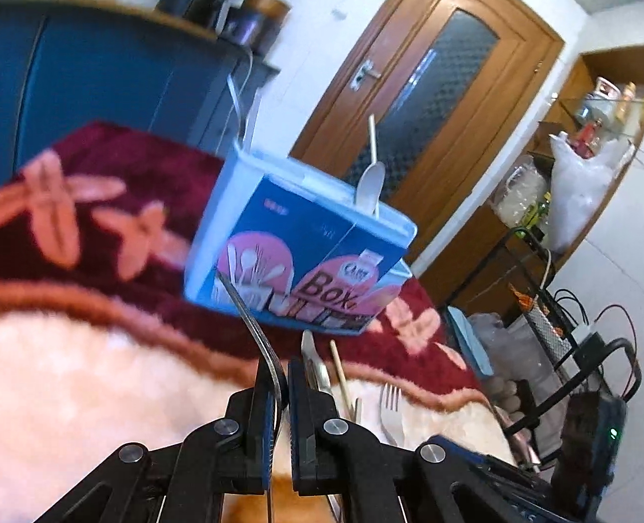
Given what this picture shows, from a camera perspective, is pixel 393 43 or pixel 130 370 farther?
pixel 393 43

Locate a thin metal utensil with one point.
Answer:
(258, 338)

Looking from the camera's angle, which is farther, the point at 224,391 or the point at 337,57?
the point at 337,57

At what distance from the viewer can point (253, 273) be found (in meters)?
0.209

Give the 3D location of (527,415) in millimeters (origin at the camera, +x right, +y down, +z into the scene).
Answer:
(320, 219, 347)

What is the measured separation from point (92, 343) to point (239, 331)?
0.108 m

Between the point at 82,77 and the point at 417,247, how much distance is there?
1594 millimetres

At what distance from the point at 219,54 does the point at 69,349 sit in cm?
106.2

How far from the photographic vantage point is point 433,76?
1.243 m

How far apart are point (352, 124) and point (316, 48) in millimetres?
437

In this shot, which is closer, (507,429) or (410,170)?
(507,429)

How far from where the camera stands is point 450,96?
4.169 feet

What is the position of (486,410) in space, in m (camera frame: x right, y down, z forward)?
(0.226, 0.189, 0.334)

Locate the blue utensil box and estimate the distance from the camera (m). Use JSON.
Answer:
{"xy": [295, 248], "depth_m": 0.202}

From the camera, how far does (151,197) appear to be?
282 mm

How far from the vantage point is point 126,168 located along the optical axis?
295mm

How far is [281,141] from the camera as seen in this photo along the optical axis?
4.930 feet

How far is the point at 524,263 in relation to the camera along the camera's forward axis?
2.381 ft

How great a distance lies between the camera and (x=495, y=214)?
3.887 ft
